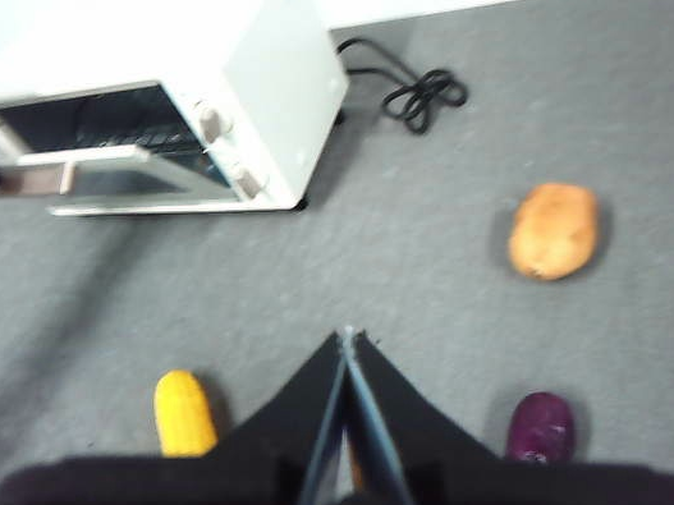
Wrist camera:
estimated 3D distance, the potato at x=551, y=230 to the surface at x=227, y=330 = 31.9 centimetres
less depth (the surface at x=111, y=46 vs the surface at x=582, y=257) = the surface at x=582, y=257
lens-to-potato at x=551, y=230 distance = 44.6 centimetres
